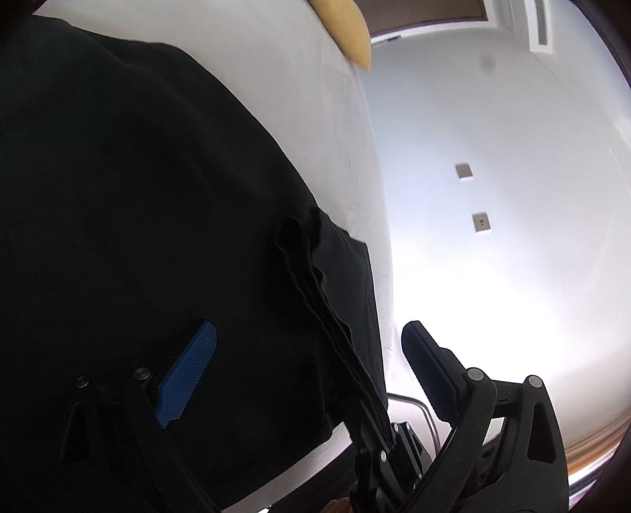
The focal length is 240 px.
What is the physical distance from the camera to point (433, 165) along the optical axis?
120.9 centimetres

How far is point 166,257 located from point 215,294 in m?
0.037

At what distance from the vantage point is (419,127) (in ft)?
4.350

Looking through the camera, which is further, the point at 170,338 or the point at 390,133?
the point at 390,133

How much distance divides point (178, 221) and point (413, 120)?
1.754 metres

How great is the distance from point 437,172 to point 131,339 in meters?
1.469

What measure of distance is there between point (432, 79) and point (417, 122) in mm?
656

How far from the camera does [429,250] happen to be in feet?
3.738

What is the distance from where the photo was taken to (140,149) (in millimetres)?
92

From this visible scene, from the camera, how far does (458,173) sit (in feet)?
3.696

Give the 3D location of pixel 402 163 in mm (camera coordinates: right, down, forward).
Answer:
(555, -577, 1303)

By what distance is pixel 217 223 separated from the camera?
136mm

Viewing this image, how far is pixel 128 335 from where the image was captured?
0.274ft

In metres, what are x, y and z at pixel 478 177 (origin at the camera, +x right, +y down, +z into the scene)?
(0.945, -0.463, 1.069)

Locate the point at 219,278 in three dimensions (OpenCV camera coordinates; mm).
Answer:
(-54, 11, 136)

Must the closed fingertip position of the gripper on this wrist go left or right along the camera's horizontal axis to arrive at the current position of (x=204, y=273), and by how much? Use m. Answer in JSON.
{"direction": "left", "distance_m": 0.060}

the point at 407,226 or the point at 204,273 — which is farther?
the point at 407,226

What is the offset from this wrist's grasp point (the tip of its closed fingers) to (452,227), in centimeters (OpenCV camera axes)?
(74.4, -20.0, 97.6)

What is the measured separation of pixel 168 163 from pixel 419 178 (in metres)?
1.380

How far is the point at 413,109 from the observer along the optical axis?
1.399 meters

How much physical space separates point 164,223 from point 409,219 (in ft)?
4.162

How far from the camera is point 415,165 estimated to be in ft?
4.128

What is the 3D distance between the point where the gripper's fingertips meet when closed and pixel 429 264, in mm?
1171

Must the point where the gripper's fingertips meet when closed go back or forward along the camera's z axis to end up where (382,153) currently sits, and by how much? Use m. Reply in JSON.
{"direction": "forward", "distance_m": 1.263}

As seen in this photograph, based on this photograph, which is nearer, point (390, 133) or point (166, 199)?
point (166, 199)
